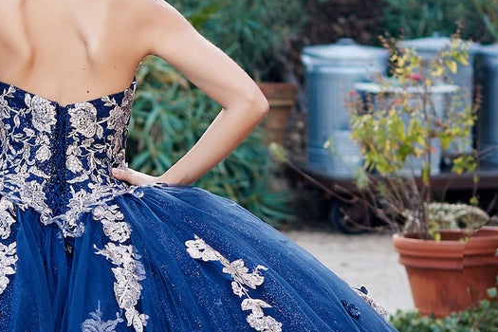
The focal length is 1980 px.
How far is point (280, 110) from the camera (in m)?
11.578
